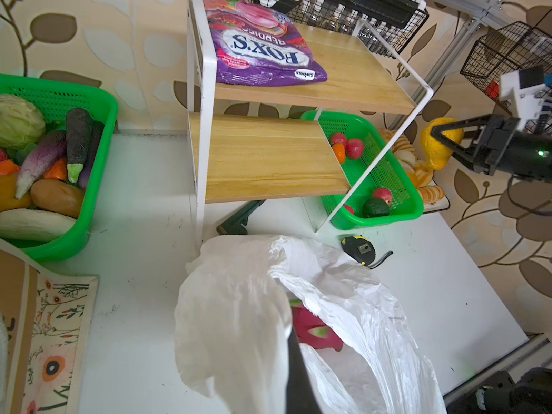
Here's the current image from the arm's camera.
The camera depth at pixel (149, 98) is 58 cm.
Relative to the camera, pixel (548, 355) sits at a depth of 56 cm.
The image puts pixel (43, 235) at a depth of 38 cm.
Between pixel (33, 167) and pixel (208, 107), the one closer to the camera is pixel (208, 107).
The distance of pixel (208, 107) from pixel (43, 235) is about 37 cm.
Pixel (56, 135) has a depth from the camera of 45 cm.
